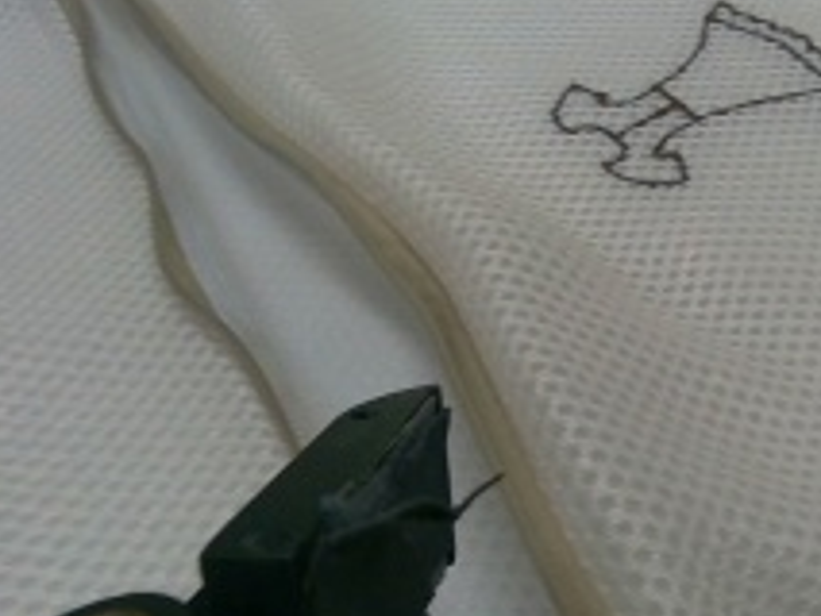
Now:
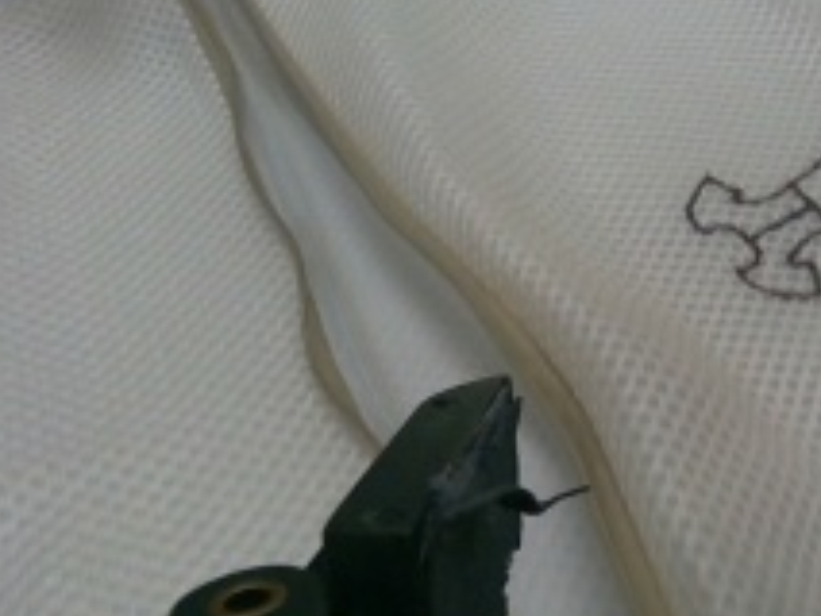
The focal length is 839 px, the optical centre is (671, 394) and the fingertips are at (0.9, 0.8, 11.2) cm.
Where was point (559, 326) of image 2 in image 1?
[423, 215]
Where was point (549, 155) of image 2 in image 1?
[413, 70]
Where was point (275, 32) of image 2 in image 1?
out of view
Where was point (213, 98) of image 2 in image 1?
[63, 37]
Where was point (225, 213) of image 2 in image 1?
[75, 143]
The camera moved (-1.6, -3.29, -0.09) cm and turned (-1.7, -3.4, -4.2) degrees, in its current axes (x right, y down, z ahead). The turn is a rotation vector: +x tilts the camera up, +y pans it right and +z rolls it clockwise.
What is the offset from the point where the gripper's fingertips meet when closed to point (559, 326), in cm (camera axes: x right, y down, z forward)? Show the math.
In image 1: (423, 215)
Lens distortion: small
Corrected for the turn = (423, 215) rotated by (1.7, 3.4, 4.2) degrees = (489, 176)
Shift in y = 176 − 326 = -150 px
Pixels from centre = 176 − 394 = -218 px
Depth = (focal length × move down − pixels from centre × move ahead) ÷ shift = (839 × (-3.29) − (-218) × (-0.09)) ÷ (-150) = (-2760.31 − 19.62) ÷ (-150) = -2779.93 ÷ (-150) = 18.5 cm
Right of the camera = (x − centre x) × depth ÷ focal length = (559 − 671) × 18.5 ÷ 839 = -2.5 cm
Down from the camera = (y − centre y) × depth ÷ focal length = (326 − 394) × 18.5 ÷ 839 = -1.5 cm
From the fingertips = (right, down, depth) − fingertips = (-2.5, -1.5, 18.5) − (0.9, 0.8, 11.2) = (-3.4, -2.3, 7.3) cm
Between the fingers? no
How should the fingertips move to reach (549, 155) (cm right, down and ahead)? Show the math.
In image 1: (413, 70)
Lens distortion: small
Corrected for the turn = (413, 70) rotated by (1.7, 3.4, 4.2) degrees = (489, 30)
Shift in y = 30 − 155 = -125 px
Pixels from centre = 30 − 394 = -364 px
Depth = (focal length × move down − pixels from centre × move ahead) ÷ shift = (839 × (-3.29) − (-364) × (-0.09)) ÷ (-125) = (-2760.31 − 32.76) ÷ (-125) = -2793.07 ÷ (-125) = 22.3 cm
Right of the camera = (x − centre x) × depth ÷ focal length = (549 − 671) × 22.3 ÷ 839 = -3.2 cm
Down from the camera = (y − centre y) × depth ÷ focal length = (155 − 394) × 22.3 ÷ 839 = -6.4 cm
From the fingertips = (right, down, depth) − fingertips = (-3.2, -6.4, 22.3) − (0.9, 0.8, 11.2) = (-4.1, -7.2, 11.1) cm
Between the fingers? no
